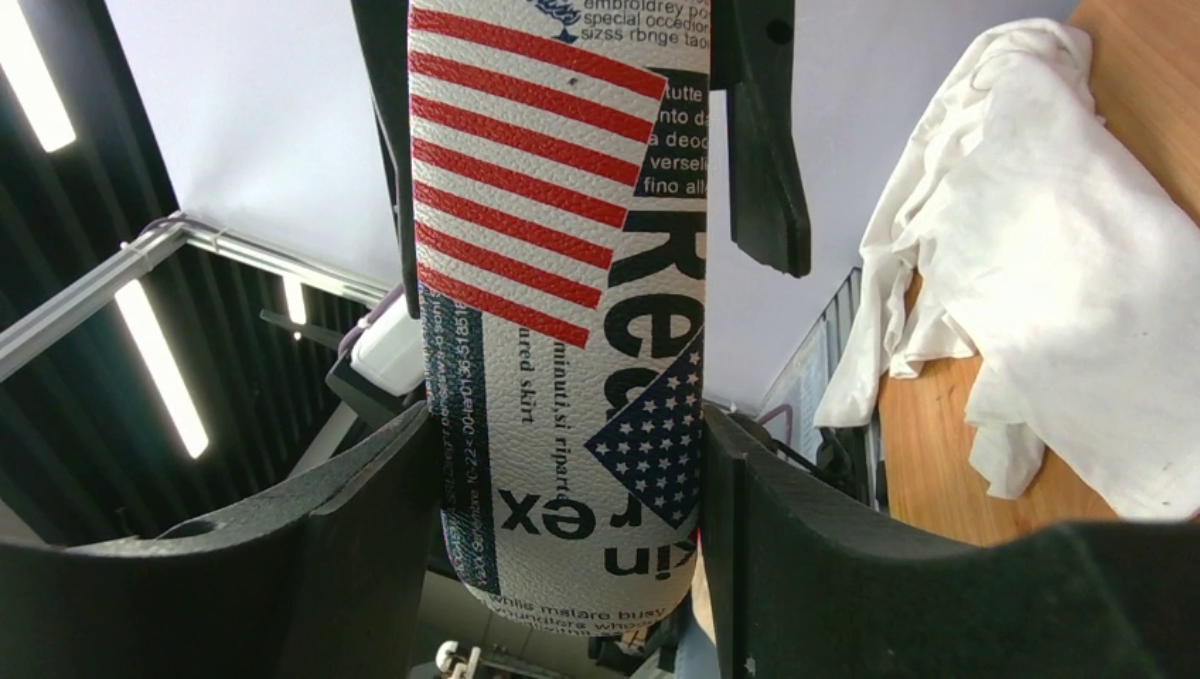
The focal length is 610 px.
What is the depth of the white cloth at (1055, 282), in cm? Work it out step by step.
True size ≈ 21.4 cm
Endpoints: (999, 494), (1098, 121)
Size in pixels = √((1098 - 999)² + (494 - 121)²) = 386 px
Depth = focal length · true size / size in pixels = 610 · 21.4 / 386 = 33.8 cm
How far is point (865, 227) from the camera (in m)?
0.665
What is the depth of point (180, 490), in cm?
331.6
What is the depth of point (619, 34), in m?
0.105
